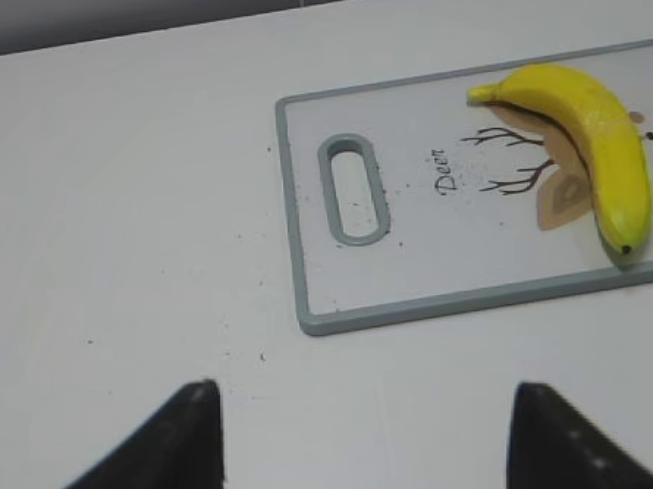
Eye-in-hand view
Q: To get to the plastic banana at pixel <561, 93>, what vertical direction in the photo does the white cutting board at pixel <460, 250> need to move in?
A: Up
Q: For the plastic banana at pixel <561, 93>, the stationary target, which direction must the white cutting board at pixel <460, 250> be moved horizontally in the image?
A: Right
Q: Would a 7 inches advance along the gripper axis leave the fingertips short of the level of the white cutting board at pixel <460, 250>? Yes or no?
A: Yes
